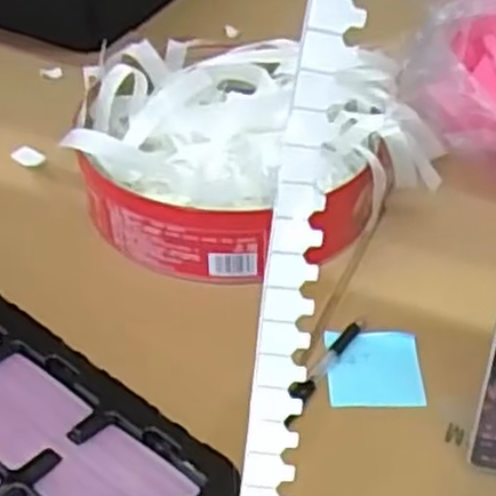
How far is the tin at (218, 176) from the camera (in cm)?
78.7
